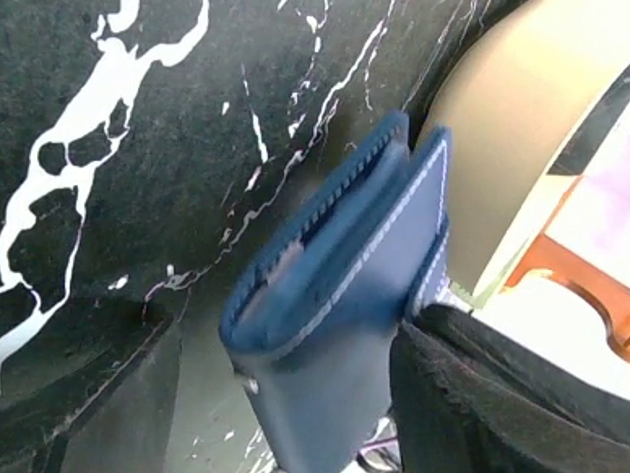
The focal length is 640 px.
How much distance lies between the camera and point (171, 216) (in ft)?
0.404

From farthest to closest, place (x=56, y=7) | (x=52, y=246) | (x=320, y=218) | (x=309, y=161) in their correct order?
(x=309, y=161) > (x=320, y=218) > (x=52, y=246) > (x=56, y=7)

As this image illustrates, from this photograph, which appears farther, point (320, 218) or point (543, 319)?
point (543, 319)

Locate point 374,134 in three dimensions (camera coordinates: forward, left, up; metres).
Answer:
(0.149, -0.014, 0.024)

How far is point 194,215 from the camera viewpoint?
0.130 metres

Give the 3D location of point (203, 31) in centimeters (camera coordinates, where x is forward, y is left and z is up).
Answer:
(10.0, 1.7, 3.2)

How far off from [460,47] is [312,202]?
95mm

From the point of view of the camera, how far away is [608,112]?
0.281 meters

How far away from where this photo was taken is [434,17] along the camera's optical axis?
6.77 inches

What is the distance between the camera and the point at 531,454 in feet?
0.240

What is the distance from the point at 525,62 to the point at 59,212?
149 mm

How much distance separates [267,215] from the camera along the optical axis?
159 millimetres

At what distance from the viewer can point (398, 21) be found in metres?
0.157

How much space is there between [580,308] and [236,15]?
0.632 metres

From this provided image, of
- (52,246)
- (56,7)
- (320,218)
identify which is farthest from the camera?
(320,218)

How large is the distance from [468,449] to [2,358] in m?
0.077

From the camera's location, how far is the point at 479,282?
0.227m

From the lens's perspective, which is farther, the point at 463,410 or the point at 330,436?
the point at 330,436

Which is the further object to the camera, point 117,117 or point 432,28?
point 432,28

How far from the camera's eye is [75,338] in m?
0.121

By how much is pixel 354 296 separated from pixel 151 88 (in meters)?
0.068

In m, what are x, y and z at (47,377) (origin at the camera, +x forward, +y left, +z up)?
(0.121, 0.052, -0.027)

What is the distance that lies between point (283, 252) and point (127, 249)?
34mm
